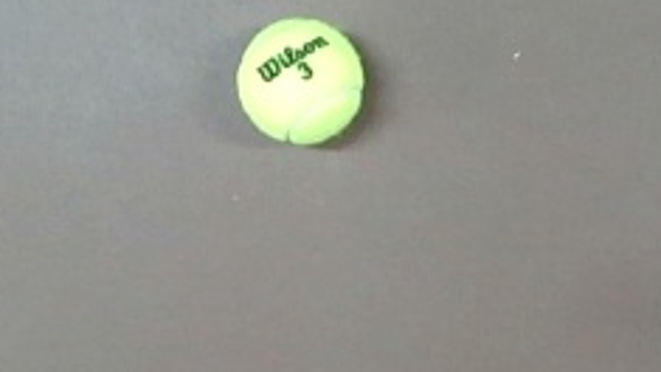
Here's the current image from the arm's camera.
**Any idea how wide the ball at (x=302, y=77) is?**
~68 mm

**What's the depth of the ball at (x=302, y=77) in this frame?**
~578 mm

